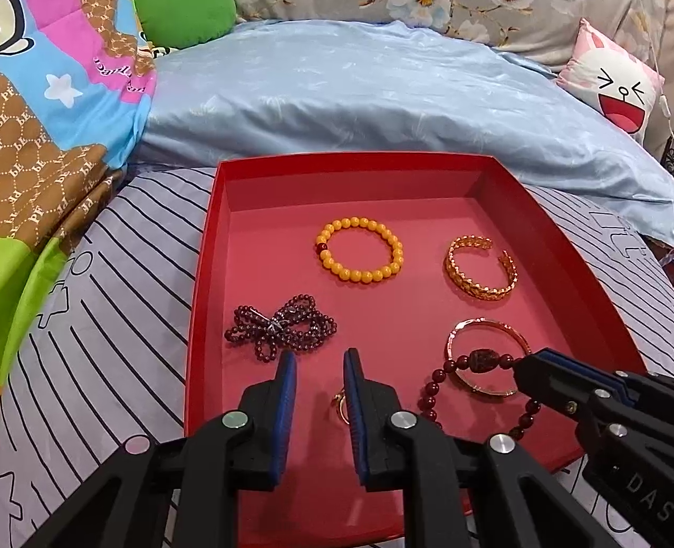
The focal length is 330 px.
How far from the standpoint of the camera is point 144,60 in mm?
440

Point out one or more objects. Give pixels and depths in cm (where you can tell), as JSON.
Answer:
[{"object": "pale blue pillow", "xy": [371, 94], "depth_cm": 37.5}, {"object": "striped grey sheet", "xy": [106, 352], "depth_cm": 16.4}, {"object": "red tray", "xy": [202, 300], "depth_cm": 15.0}, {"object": "dark red bead bracelet", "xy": [470, 391]}]

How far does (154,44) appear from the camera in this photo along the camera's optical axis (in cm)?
59.7

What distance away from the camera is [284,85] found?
38.0 cm

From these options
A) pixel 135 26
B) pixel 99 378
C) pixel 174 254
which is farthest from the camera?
pixel 135 26

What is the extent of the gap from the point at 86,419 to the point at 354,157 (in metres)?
0.261

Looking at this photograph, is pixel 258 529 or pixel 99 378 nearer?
pixel 258 529

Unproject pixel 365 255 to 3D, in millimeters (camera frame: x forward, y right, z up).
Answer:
(231, 21, 13)

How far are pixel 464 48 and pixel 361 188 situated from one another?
890 mm

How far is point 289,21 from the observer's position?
2.700ft

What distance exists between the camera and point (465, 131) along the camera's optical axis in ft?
1.184

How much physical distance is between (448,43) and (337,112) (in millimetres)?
758

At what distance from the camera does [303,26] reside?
0.779 metres

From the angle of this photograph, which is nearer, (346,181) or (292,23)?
(346,181)

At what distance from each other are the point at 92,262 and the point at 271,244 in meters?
0.155

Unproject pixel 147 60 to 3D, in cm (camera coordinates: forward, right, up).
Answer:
(44.4, -35.6, 41.3)

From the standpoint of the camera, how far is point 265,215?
0.827 ft

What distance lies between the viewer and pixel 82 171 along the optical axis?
238 mm
